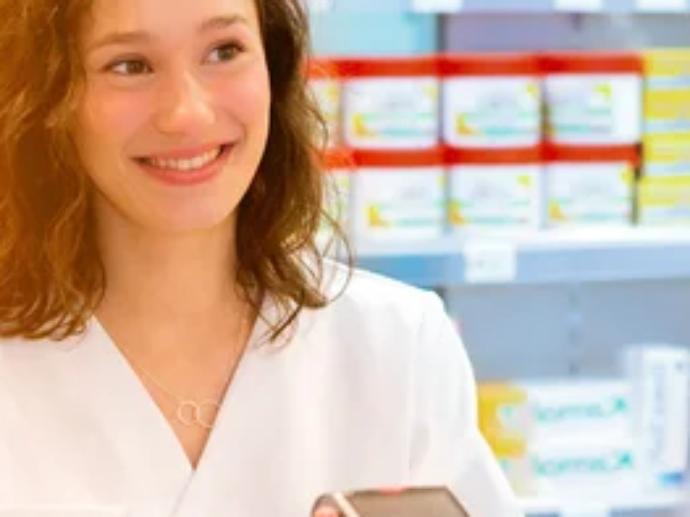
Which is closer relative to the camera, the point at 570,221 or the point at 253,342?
the point at 253,342

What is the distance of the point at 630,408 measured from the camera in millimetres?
3740

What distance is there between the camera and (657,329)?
417cm

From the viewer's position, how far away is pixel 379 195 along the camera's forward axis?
3502mm

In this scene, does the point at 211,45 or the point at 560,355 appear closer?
the point at 211,45

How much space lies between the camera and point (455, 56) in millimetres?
3558

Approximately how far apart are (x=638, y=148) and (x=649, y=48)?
485 millimetres

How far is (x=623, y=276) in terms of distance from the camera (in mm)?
3717

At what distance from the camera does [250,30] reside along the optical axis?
2.16m

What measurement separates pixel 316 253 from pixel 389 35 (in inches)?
66.9

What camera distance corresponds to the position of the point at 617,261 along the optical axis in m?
3.58

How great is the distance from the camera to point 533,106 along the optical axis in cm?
360

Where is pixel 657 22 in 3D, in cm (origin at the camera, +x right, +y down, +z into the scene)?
(60, -45, 413)

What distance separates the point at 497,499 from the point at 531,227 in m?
1.42

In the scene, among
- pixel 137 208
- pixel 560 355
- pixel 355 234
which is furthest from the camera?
pixel 560 355

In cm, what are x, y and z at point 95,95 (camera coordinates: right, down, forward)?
(-24, -16, 212)

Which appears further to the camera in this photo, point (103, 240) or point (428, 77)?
point (428, 77)

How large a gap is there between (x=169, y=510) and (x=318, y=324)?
0.26 m

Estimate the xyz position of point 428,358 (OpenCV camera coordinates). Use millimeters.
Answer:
(86, 102, 2227)

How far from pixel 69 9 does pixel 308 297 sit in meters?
0.38

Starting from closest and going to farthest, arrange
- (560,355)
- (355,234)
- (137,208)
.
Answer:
(137,208) < (355,234) < (560,355)

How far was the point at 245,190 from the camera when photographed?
2.20 metres

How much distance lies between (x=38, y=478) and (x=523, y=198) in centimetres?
162
